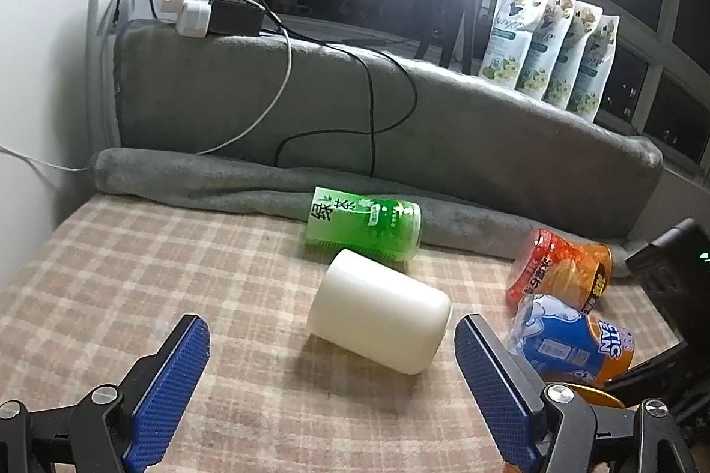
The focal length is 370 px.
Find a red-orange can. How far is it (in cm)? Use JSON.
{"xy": [559, 268], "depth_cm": 32.2}
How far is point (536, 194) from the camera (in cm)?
45.7
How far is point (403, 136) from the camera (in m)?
0.42
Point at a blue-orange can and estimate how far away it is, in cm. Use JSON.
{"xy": [571, 346], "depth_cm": 25.7}
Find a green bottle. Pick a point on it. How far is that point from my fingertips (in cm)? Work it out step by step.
Where the fingertips would meet: pixel (331, 316), depth ~ 13.1 cm
Green bottle: pixel (367, 226), depth ~ 36.6 cm
Ahead = object depth - fingertip depth = 36.6 - 13.1 = 23.5 cm
Right of the fingertips ~ 3.5 cm
Down from the fingertips ~ -2.9 cm
Distance = sqrt(ahead**2 + right**2 + down**2) = sqrt(23.5**2 + 3.5**2 + (-2.9)**2) = 23.9 cm
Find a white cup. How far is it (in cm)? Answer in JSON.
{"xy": [379, 322], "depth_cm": 24.7}
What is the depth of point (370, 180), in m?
0.44
